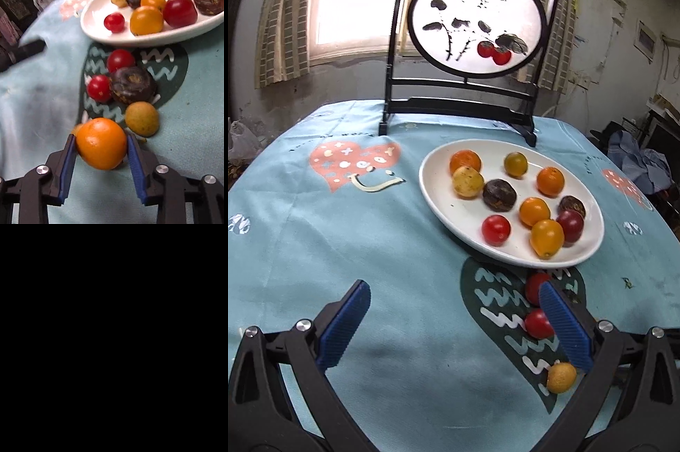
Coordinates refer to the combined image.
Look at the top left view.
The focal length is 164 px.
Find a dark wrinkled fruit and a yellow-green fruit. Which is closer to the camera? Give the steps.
Dark wrinkled fruit: pixel (133, 84), depth ~ 14.0 cm
Yellow-green fruit: pixel (142, 118), depth ~ 11.8 cm
Comparison: 11.8 < 14.0
Closer to the camera: yellow-green fruit
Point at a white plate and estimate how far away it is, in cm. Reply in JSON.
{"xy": [94, 22], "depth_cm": 24.5}
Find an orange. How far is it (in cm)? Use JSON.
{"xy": [101, 143], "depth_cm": 10.5}
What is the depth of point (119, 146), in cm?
10.7
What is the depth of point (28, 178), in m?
0.07
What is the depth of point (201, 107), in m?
0.12
